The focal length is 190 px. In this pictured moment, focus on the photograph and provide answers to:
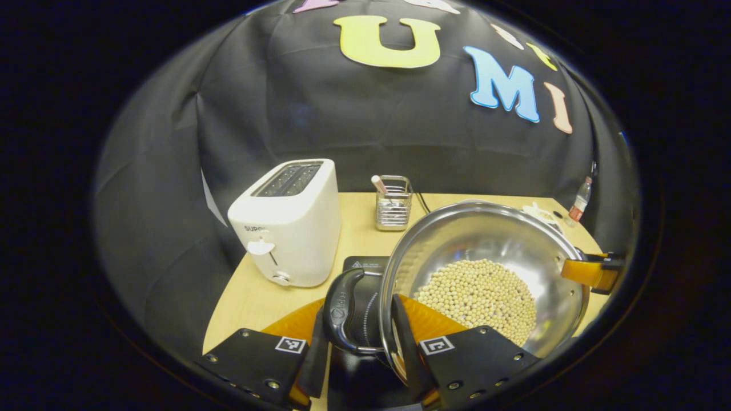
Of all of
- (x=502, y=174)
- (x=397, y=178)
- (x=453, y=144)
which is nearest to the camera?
(x=397, y=178)

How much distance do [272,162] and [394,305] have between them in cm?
58.8

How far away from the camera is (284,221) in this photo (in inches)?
7.32

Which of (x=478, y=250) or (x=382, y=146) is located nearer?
(x=478, y=250)

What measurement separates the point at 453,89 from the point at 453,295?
0.60 meters

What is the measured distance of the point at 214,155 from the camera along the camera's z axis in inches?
17.86

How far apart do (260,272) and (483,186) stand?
0.78 m

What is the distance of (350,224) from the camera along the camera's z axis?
0.45 meters

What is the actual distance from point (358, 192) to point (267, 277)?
42.7 centimetres

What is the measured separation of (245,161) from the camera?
508mm

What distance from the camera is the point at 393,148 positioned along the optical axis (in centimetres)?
52.9

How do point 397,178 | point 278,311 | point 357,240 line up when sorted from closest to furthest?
point 278,311 < point 357,240 < point 397,178

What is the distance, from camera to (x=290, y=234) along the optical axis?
19.7 cm

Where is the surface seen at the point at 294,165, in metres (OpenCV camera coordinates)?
(-0.143, -0.103, 0.345)

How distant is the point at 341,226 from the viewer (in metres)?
0.45

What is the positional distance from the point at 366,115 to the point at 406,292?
501mm

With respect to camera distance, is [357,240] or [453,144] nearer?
[357,240]

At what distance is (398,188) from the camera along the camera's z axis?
0.45 metres

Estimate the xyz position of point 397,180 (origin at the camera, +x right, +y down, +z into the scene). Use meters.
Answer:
(0.084, -0.085, 0.453)

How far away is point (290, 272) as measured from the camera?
238 millimetres

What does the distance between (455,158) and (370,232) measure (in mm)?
412

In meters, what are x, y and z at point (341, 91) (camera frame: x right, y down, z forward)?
(-0.062, -0.378, 0.408)

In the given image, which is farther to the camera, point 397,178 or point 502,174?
point 502,174
